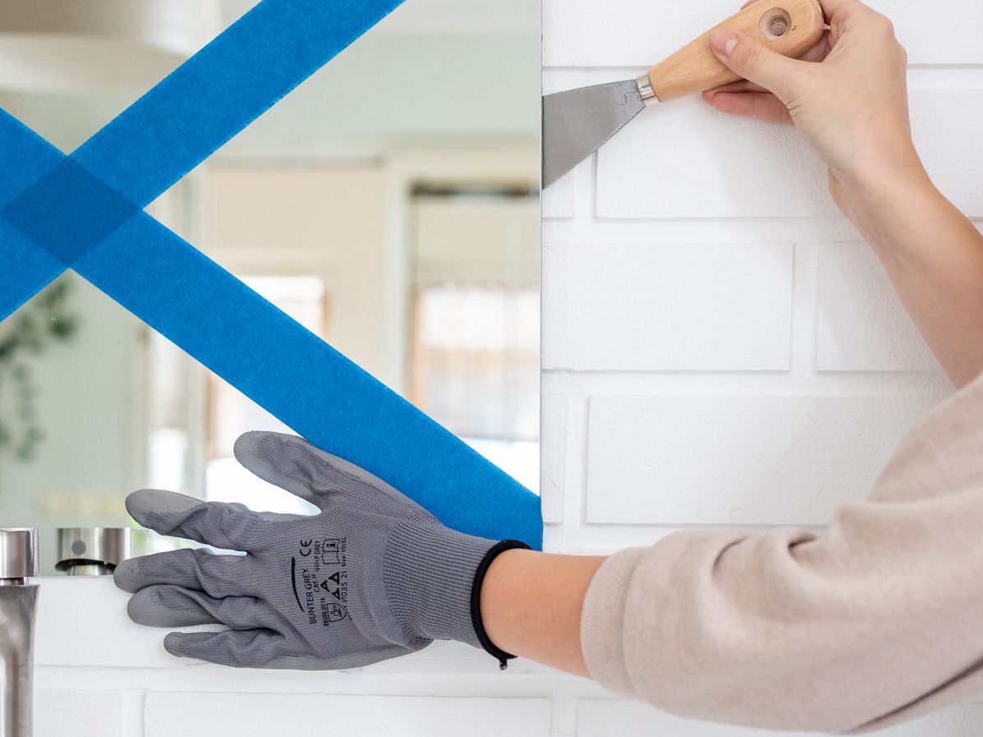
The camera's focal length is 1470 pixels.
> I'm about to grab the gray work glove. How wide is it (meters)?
0.123
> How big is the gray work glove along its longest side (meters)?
0.223
